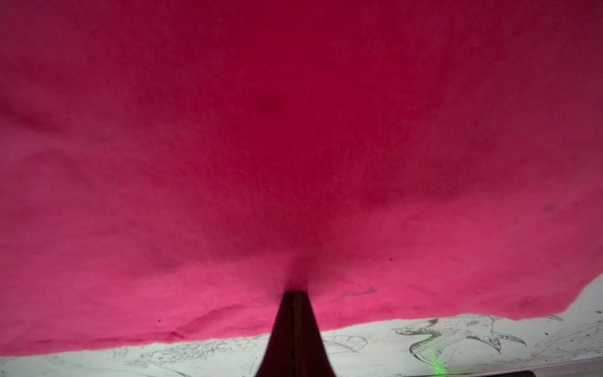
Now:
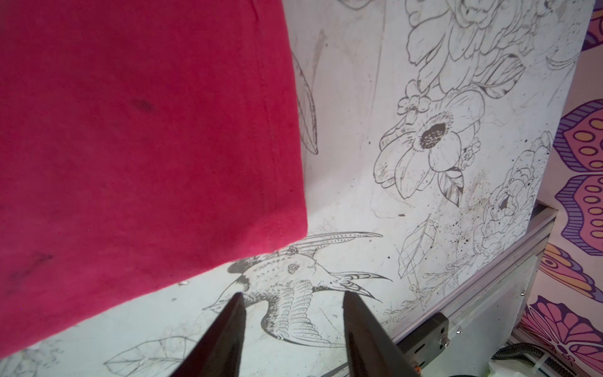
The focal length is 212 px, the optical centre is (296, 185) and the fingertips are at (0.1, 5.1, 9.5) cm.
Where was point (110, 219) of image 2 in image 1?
[428, 275]
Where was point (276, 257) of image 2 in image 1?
[471, 315]
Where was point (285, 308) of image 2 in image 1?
[437, 341]
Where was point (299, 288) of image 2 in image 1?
[460, 334]
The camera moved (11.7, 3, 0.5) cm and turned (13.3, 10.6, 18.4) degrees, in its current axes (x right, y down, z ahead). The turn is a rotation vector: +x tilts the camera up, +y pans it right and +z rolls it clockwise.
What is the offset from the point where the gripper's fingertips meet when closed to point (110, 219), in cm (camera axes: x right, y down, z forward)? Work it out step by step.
Same point in image 1: (428, 275)
Lens distortion: small
Corrected for the turn = (428, 275) rotated by (-13.3, -10.6, -18.4) degrees = (418, 283)
Shift in x = 418 - 110 = 308 px
Pixels from centre = 418 - 296 = 122 px
Depth = (focal length * move right - pixels from centre * move ahead) / shift = (212 * 11.7 - 122 * 0.5) / 308 = (2480.4 - 61) / 308 = 2419.4 / 308 = 7.9 cm
Right of the camera = (x - centre x) * depth / focal length = (110 - 296) * 7.9 / 212 = -6.9 cm
Down from the camera = (y - centre y) * depth / focal length = (219 - 185) * 7.9 / 212 = 1.3 cm
Offset = (right, down, depth) - fingertips = (-6.9, 1.3, 7.9) - (0.1, 5.1, 9.5) = (-7.0, -3.8, -1.6) cm
Is that point where the fingertips would close? no
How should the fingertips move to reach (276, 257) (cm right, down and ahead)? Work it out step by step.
Same point in image 1: (471, 315)
Lens distortion: small
Corrected for the turn = (471, 315) rotated by (-13.3, -10.6, -18.4) degrees = (470, 306)
Shift in x = 470 - 276 = 194 px
Pixels from centre = 470 - 296 = 174 px
Depth = (focal length * move right - pixels from centre * move ahead) / shift = (212 * 11.7 - 174 * 0.5) / 194 = (2480.4 - 87) / 194 = 2393.4 / 194 = 12.3 cm
Right of the camera: about -1.1 cm
Down from the camera: about 3.9 cm
Offset = (right, down, depth) - fingertips = (-1.1, 3.9, 12.3) - (0.1, 5.1, 9.5) = (-1.2, -1.2, 2.8) cm
Is that point where the fingertips would close? no
